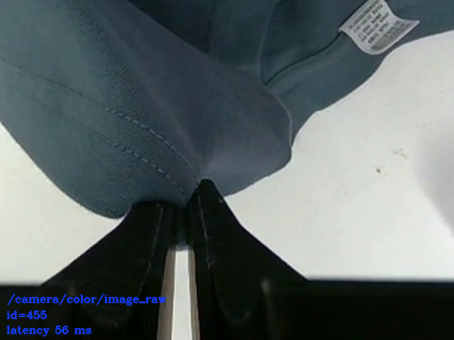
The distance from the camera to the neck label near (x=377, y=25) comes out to 27 centimetres.
